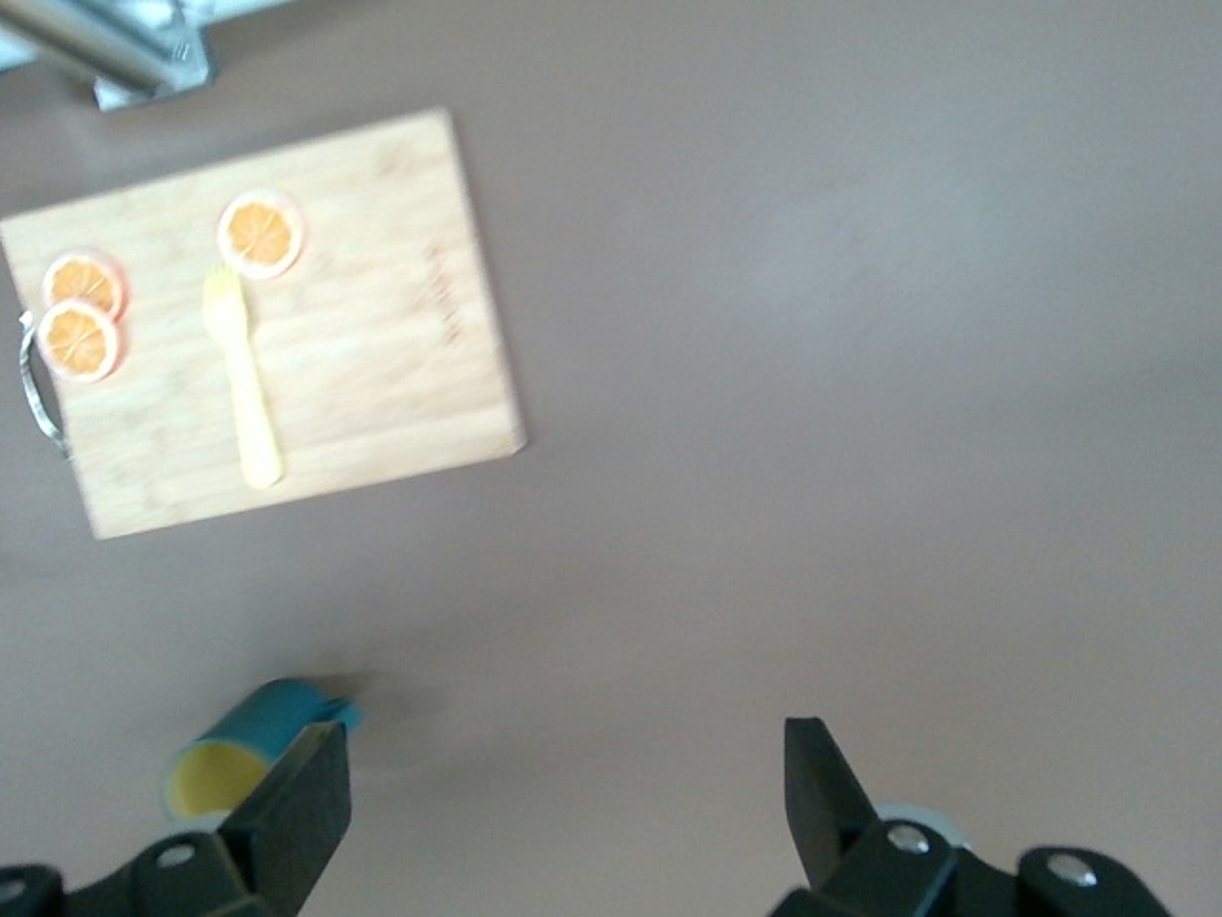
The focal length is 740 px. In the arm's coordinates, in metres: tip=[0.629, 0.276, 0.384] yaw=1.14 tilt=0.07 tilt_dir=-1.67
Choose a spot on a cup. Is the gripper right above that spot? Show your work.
Cup: at (222, 765)
Spot straight below the gripper: (632, 470)
Gap right in the picture ≈ -0.276 m
Gap up in the picture ≈ -0.187 m
Picture right, in the arm's axes = (cos(yaw), sin(yaw)) = (cos(1.14), sin(1.14)) = (0.418, 0.909)
Picture up, in the arm's axes = (-sin(yaw), cos(yaw)) = (-0.909, 0.418)
Move = gap right · picture right + gap up · picture up = -0.276 · (0.418, 0.909) + (-0.187) · (-0.909, 0.418) = (0.055, -0.329) m
Target = tip + move = (0.629, 0.276) + (0.055, -0.329) = (0.684, -0.053) m
Length of the move = √(0.055² + (-0.329)²) = 0.334 m
Lined up (within 0.02 m)? 0.334 ≥ 0.02, so no
